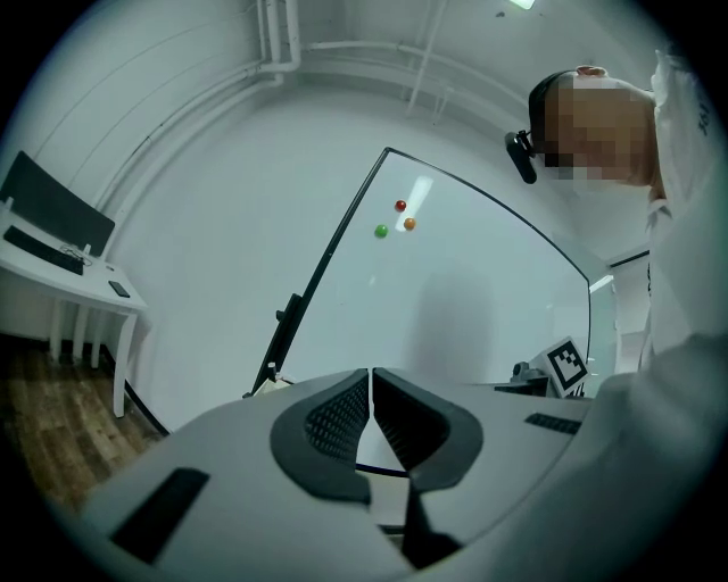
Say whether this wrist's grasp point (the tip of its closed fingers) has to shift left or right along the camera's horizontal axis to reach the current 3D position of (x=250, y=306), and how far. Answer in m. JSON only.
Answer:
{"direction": "left", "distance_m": 0.269}

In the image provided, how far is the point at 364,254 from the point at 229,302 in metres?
0.347

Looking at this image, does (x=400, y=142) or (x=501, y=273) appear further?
(x=400, y=142)

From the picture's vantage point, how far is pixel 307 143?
1.598ft

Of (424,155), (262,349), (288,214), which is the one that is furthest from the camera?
(424,155)

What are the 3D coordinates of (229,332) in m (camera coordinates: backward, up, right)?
(-0.330, -0.104, -0.315)

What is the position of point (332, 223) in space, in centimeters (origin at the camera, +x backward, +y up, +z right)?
(-41.3, 16.3, -8.2)

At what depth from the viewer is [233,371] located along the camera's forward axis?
31.1 cm

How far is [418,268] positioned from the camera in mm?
403

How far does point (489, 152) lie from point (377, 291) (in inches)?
35.40

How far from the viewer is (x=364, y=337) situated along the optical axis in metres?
0.356

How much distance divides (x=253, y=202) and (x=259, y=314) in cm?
32.3

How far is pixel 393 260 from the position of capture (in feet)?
1.320

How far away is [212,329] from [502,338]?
2.426 feet

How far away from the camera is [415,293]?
1.272ft

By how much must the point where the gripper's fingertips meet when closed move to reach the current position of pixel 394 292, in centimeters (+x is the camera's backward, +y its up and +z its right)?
(-27.4, 4.2, 5.7)

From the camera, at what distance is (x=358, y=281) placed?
1.257 ft

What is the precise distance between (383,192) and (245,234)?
0.397 meters

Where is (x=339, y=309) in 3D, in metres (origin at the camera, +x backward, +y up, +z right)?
(-0.365, -0.048, -0.055)

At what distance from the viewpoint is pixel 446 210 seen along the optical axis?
45.7 cm

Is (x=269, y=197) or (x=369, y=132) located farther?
(x=369, y=132)

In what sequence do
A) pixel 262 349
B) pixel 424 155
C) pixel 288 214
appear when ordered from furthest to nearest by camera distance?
pixel 424 155 → pixel 288 214 → pixel 262 349

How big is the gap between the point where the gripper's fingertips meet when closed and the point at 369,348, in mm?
252

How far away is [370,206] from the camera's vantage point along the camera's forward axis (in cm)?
43.5

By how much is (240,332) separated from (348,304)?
258mm

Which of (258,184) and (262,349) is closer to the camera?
(262,349)

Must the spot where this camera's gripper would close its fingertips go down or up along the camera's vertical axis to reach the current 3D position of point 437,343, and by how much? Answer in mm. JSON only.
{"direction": "down", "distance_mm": 75}
